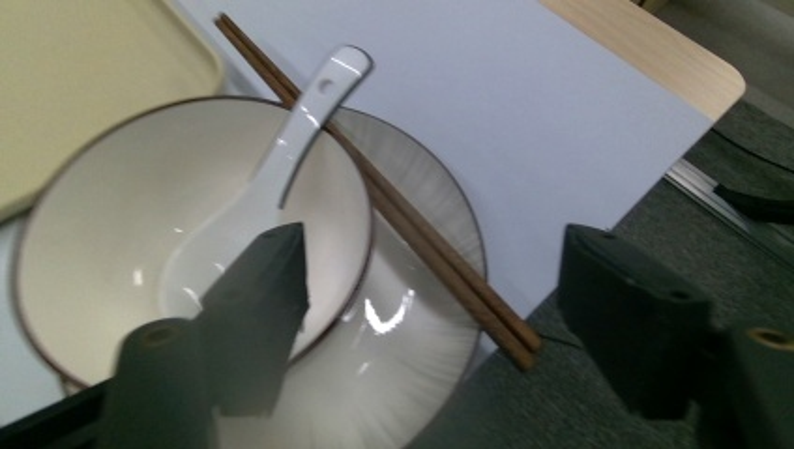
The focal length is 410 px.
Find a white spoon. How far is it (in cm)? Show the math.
Location: (216, 242)
Opposite edges: (166, 312), (369, 57)
Apparent span = √((369 − 166)² + (312 − 57)²) = 326 px
Actual span ≈ 13.0 cm
Depth = focal length × actual span / apparent span = 410 × 13.0 / 326 = 16.3 cm
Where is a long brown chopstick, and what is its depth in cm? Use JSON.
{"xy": [502, 324], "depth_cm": 16.4}
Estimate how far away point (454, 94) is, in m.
0.269
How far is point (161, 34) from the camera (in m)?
0.269
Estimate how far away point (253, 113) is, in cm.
16.2
